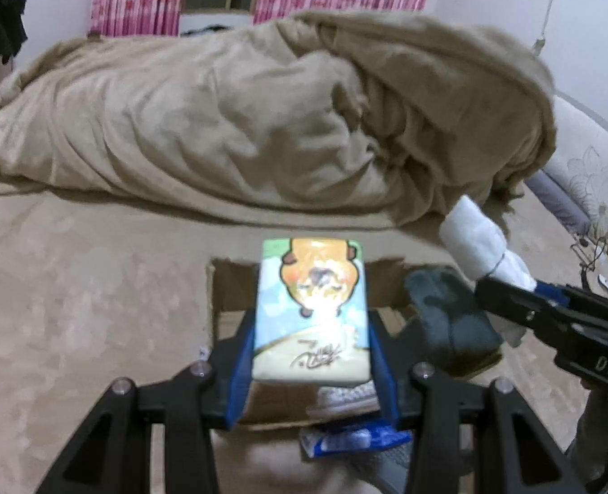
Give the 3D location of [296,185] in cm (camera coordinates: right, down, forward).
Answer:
(-0.9, -7.6, 33.8)

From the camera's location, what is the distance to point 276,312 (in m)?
0.10

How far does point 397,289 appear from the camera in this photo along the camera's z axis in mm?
275

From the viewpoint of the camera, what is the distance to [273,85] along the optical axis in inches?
11.22

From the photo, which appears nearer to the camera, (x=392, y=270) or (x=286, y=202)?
(x=392, y=270)

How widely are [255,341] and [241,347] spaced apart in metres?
0.01

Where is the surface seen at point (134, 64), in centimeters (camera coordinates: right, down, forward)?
(-29.9, -31.9, 33.5)

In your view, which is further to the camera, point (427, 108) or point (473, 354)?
point (427, 108)

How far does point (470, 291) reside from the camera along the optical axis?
0.694 ft

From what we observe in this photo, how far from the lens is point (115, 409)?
5.2 cm

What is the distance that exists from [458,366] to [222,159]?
33.4 centimetres

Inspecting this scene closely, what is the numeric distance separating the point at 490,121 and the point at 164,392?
0.39m

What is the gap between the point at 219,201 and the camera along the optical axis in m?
0.33

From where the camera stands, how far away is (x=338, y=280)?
107 millimetres

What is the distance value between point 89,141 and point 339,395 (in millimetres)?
415

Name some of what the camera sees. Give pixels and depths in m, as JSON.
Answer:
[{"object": "tissue pack", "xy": [311, 308], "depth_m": 0.100}]

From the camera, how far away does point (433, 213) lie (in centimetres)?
47.3

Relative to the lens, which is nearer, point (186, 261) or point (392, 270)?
point (392, 270)
